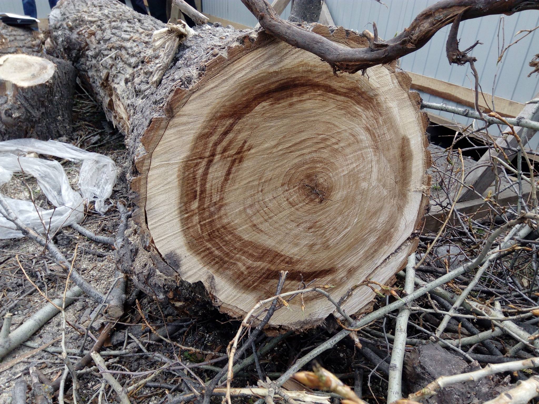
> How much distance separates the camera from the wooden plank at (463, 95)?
Seen from the camera, the wooden plank at (463, 95) lies at a depth of 179.4 centimetres.
